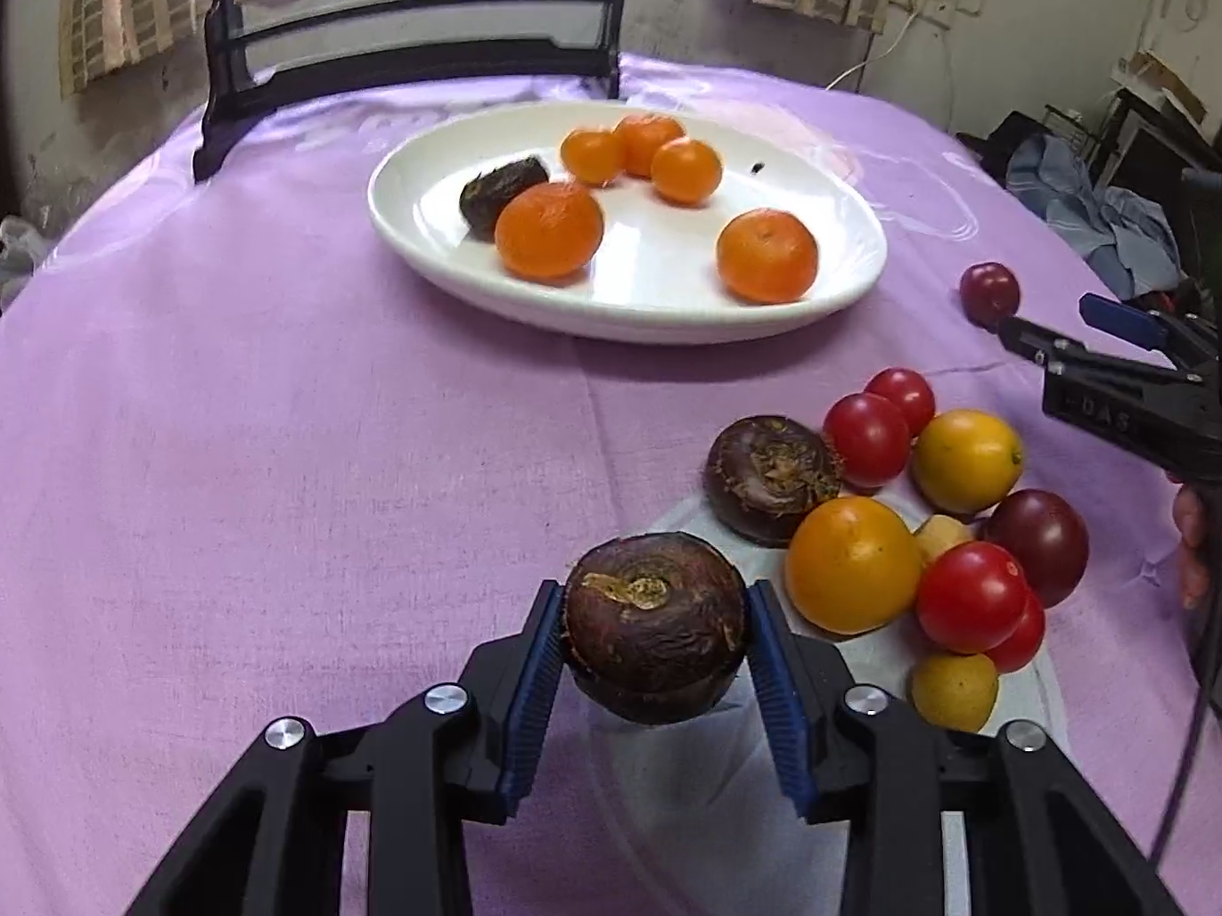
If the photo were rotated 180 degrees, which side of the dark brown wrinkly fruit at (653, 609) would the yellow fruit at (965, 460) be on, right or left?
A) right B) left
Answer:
B
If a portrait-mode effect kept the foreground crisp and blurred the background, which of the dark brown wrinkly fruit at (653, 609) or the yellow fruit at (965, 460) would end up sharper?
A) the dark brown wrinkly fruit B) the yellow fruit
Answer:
A
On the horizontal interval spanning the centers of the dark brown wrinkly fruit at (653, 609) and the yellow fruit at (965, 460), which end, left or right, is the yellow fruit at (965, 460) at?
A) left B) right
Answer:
B
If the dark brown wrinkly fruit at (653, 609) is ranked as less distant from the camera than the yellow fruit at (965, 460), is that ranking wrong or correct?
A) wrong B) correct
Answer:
B
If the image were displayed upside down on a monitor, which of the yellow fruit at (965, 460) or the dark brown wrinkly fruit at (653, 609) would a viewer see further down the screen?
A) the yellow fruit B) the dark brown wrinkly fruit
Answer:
A
